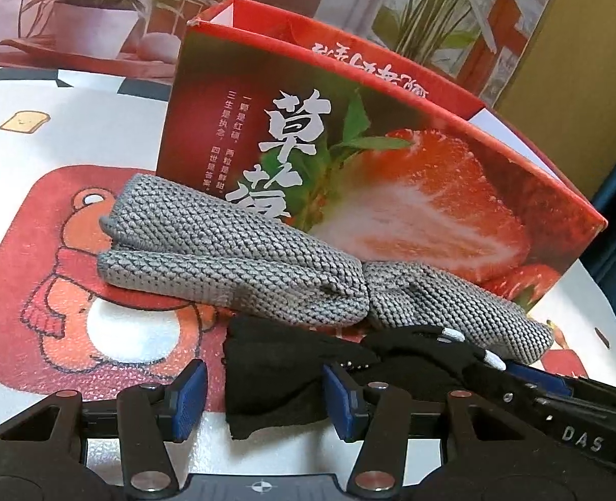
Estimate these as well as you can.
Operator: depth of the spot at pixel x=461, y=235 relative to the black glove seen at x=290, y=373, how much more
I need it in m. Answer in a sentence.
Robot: The spot at pixel x=461, y=235 is more remote from the camera than the black glove seen at x=290, y=373 by 0.072m.
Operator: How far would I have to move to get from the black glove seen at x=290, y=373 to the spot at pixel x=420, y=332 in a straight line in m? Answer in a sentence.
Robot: The black glove seen at x=290, y=373 and the spot at pixel x=420, y=332 are 0.083m apart.
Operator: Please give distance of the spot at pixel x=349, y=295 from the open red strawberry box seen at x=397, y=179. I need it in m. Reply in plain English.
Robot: Straight-line distance, the spot at pixel x=349, y=295 to the open red strawberry box seen at x=397, y=179: 0.068m.
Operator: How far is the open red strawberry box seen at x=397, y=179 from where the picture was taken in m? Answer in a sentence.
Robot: Looking through the camera, the open red strawberry box seen at x=397, y=179 is about 0.197m away.
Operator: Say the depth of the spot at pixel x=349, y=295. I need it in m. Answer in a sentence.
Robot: The spot at pixel x=349, y=295 lies at roughly 0.210m from the camera.
